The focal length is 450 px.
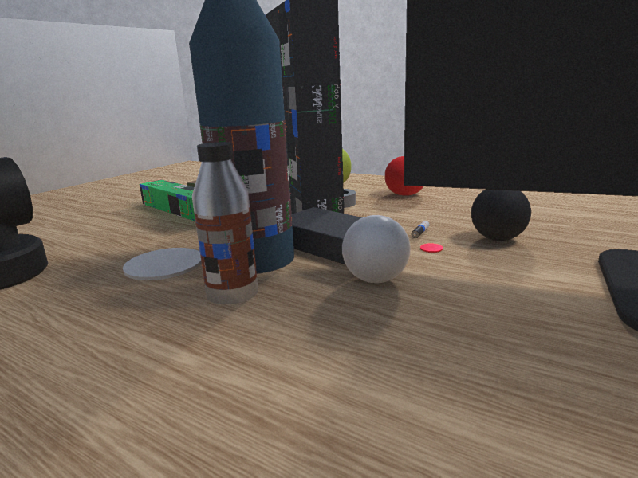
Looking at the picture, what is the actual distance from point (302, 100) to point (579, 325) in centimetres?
39.3

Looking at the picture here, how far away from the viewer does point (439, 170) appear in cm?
43.7

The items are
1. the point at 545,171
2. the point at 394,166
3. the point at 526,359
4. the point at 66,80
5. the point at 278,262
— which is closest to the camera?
the point at 526,359

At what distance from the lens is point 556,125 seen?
0.385 m

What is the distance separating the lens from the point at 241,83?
0.418 metres

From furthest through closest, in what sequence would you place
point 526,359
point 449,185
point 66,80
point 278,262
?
point 66,80, point 278,262, point 449,185, point 526,359

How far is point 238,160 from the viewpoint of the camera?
44.1cm

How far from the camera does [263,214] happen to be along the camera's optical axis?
0.463 meters

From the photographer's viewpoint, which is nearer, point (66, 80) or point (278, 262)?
point (278, 262)

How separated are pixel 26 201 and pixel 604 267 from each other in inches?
23.56

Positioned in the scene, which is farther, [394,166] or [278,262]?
[394,166]

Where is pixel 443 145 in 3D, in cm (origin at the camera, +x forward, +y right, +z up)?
(42.7, 11.9, 8.9)

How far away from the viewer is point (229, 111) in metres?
0.426

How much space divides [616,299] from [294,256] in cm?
31.6

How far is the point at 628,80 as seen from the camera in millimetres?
355

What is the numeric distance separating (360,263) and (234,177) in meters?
0.139

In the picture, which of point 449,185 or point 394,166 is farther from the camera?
point 394,166

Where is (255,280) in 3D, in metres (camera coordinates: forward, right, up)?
(0.433, -0.061, -0.040)

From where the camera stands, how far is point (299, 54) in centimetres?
54.7

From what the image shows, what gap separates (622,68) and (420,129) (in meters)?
0.164

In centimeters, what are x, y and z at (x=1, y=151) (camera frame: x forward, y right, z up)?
(85.9, -60.6, 16.7)

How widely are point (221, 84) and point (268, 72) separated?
4.6 cm

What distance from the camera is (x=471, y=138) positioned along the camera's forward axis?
0.415m
